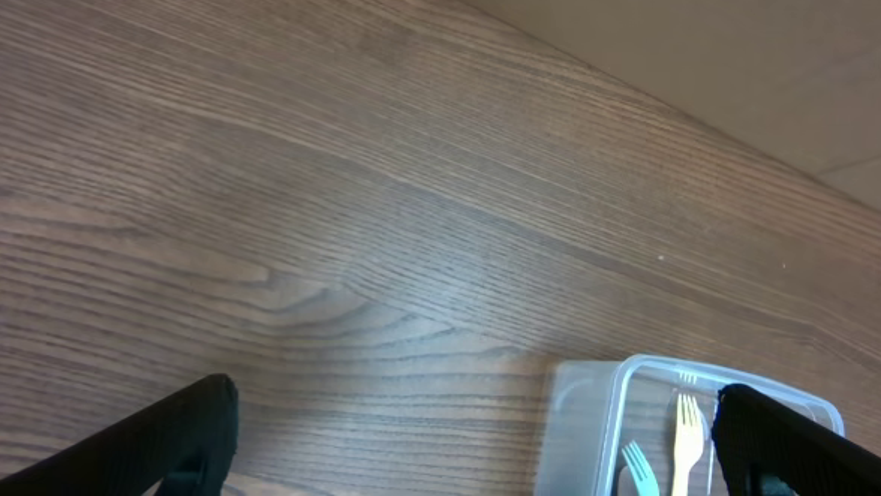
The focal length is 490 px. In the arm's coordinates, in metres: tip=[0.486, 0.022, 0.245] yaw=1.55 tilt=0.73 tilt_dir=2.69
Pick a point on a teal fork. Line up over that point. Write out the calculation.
Teal fork: at (643, 474)
Going straight down, the gripper lands at: (345, 345)
Gap right in the picture: about 0.234 m
Gap up in the picture: about -0.101 m
Picture right, in the arm's axes = (cos(yaw), sin(yaw)) = (cos(1.55), sin(1.55)) = (0.021, 1.000)
Picture up, in the arm's axes = (-sin(yaw), cos(yaw)) = (-1.000, 0.021)
Move = gap right * picture right + gap up * picture up = 0.234 * (0.021, 1.000) + (-0.101) * (-1.000, 0.021) = (0.106, 0.232) m
New position = tip + move = (0.486, 0.022) + (0.106, 0.232) = (0.592, 0.254) m
Length of the move = sqrt(0.106^2 + 0.232^2) = 0.255 m
Already lined up (within 0.02 m)? 0.255 >= 0.02, so no
